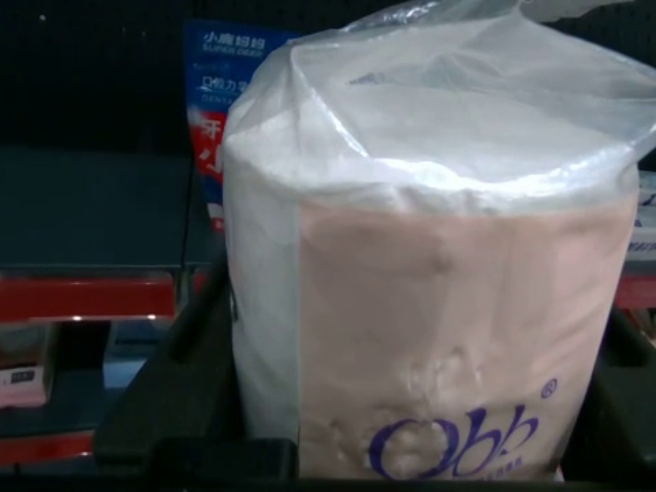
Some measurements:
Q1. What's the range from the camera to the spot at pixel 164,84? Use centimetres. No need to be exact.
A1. Approx. 53 centimetres.

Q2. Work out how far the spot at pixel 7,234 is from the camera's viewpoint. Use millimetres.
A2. Approx. 382 millimetres.

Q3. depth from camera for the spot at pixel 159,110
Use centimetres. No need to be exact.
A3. Approx. 51 centimetres.

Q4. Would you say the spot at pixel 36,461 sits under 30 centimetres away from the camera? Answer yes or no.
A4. No.

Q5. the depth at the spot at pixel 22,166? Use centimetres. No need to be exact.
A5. Approx. 43 centimetres.

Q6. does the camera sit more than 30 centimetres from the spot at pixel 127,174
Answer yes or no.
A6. Yes.

